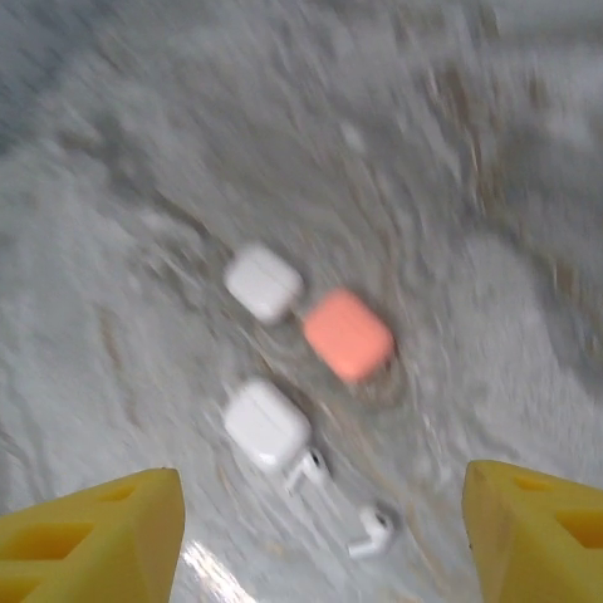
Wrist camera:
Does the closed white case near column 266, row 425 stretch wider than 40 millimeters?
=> yes
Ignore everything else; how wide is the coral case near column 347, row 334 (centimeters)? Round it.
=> 6 centimeters
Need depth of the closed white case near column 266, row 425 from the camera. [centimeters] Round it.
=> 31 centimeters
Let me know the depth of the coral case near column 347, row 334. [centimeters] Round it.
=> 31 centimeters
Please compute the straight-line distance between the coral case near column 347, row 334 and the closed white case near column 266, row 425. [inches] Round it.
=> 3 inches
